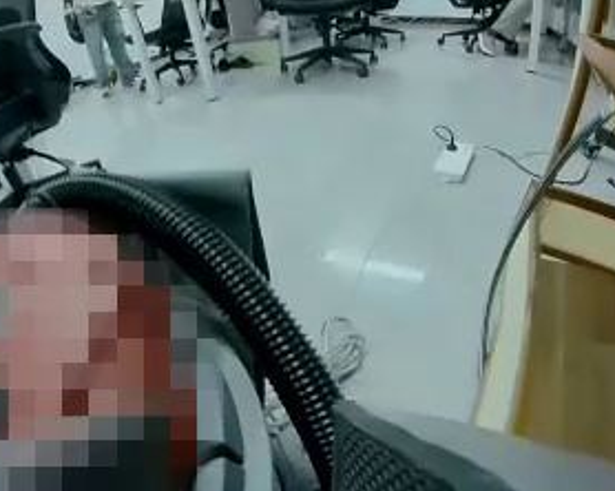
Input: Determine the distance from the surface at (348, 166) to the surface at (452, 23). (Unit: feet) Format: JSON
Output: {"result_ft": 14}
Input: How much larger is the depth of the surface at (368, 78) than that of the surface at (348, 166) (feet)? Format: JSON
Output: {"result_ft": 3}
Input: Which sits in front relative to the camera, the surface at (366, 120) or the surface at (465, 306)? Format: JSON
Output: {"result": "surface at (465, 306)"}
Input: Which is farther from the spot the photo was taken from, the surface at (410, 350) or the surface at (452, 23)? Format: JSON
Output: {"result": "surface at (452, 23)"}
